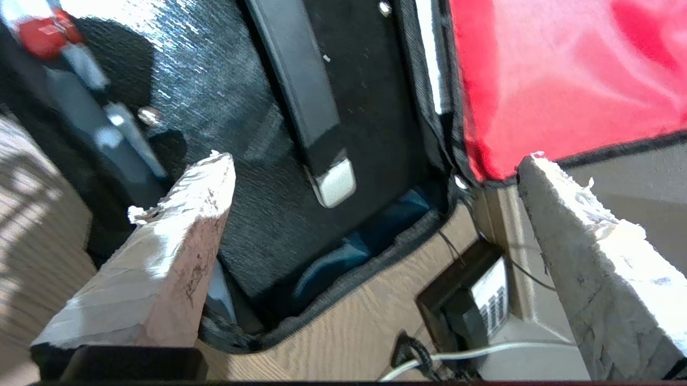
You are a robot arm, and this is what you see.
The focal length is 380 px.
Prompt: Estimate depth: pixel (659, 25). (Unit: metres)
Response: 0.229 meters, roughly.

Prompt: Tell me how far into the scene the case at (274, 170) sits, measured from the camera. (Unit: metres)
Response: The depth is 0.231 meters.

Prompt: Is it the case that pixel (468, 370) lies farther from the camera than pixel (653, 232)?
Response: yes

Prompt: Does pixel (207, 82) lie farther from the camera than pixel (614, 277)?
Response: yes

